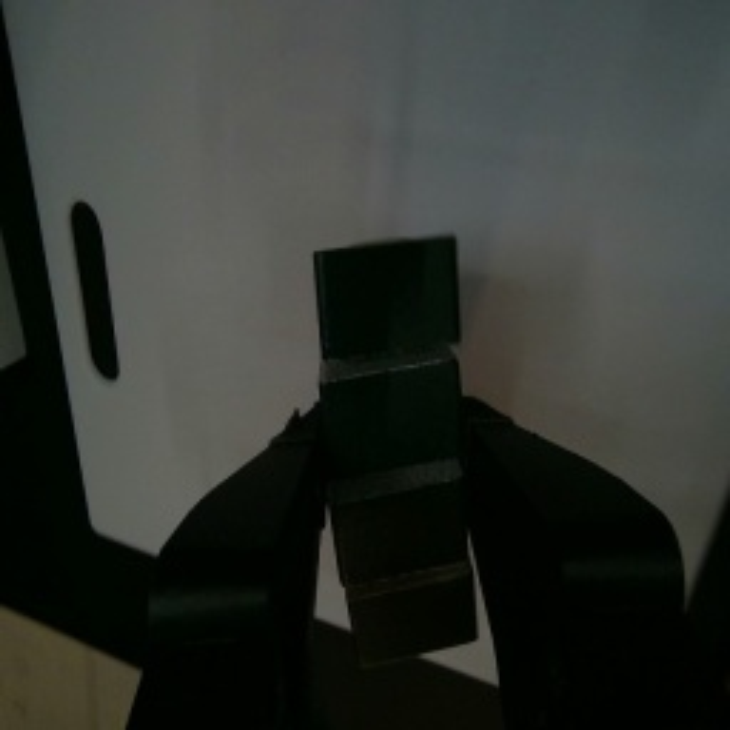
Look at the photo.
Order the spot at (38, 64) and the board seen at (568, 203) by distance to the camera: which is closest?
board seen at (568, 203)
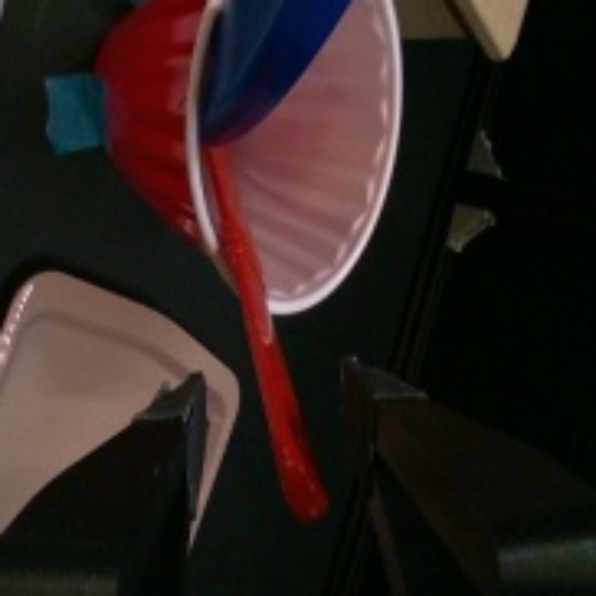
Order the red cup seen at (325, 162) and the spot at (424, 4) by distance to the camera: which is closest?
red cup seen at (325, 162)
